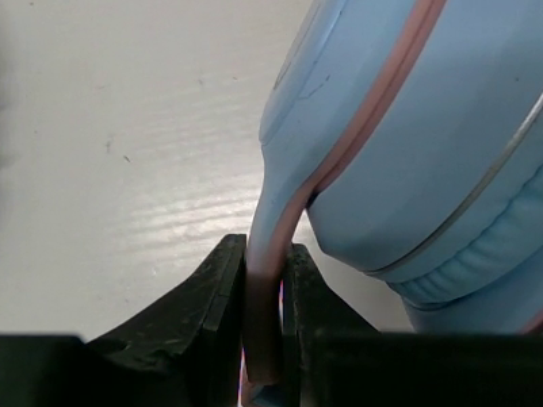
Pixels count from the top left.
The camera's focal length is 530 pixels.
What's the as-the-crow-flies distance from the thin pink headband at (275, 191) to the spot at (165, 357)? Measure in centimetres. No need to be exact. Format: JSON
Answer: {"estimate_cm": 5}
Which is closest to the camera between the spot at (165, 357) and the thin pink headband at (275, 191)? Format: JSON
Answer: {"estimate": "spot at (165, 357)"}
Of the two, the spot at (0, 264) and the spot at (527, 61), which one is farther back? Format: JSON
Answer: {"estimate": "spot at (0, 264)"}
